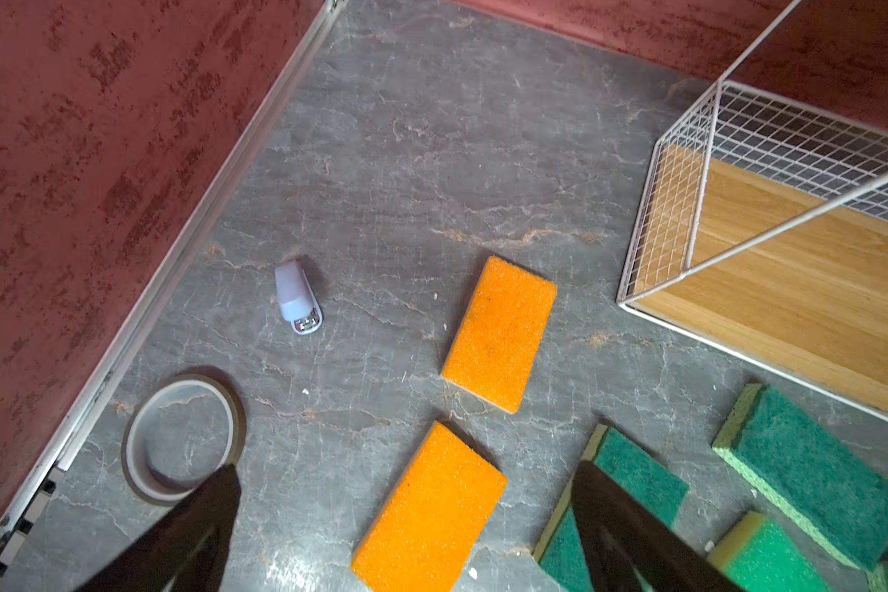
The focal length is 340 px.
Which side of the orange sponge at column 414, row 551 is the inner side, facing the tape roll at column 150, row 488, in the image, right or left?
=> left
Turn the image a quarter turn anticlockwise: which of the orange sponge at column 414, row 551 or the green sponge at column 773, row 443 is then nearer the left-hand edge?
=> the green sponge
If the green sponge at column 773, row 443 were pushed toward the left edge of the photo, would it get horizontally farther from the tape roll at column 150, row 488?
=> no
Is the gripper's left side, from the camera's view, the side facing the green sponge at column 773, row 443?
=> no
